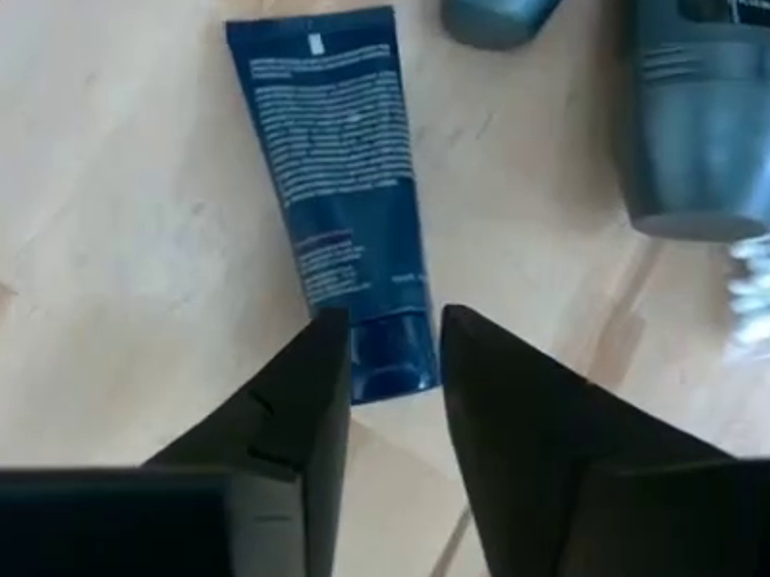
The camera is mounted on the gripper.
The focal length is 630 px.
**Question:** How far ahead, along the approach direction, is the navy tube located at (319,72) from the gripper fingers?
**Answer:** 0.066 m.

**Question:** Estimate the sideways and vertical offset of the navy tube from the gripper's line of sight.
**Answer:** Left: 0.018 m; up: 0.039 m.

